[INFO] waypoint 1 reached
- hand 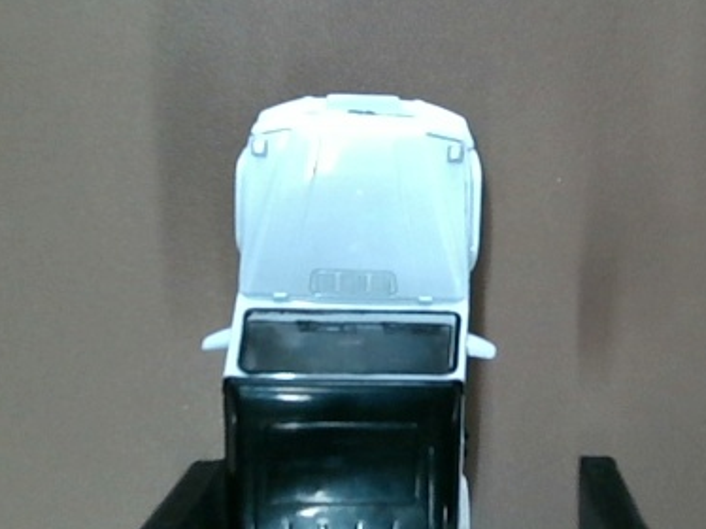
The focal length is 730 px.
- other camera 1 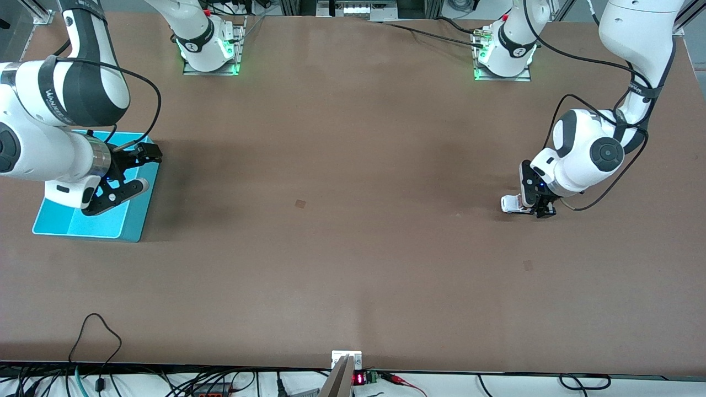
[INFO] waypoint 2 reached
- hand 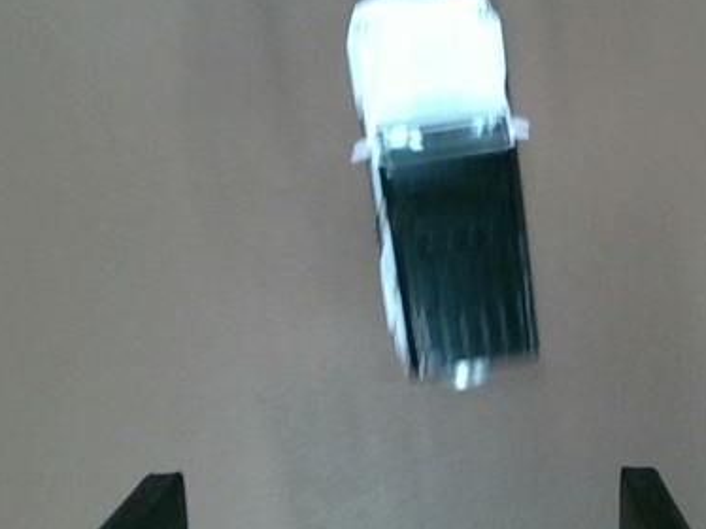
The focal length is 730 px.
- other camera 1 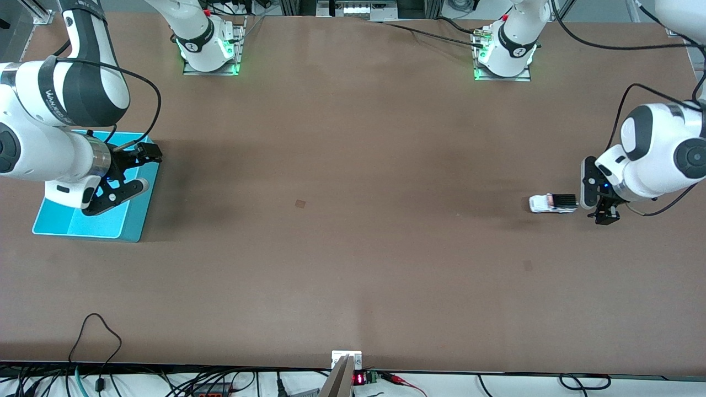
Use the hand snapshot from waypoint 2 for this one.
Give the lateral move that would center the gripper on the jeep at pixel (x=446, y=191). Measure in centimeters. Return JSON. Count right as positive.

{"right_cm": 0.8}

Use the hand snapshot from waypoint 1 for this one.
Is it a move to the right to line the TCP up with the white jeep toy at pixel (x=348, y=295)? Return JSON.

{"result": false}

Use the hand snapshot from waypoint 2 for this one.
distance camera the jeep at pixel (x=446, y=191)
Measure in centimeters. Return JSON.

{"result_cm": 24.0}

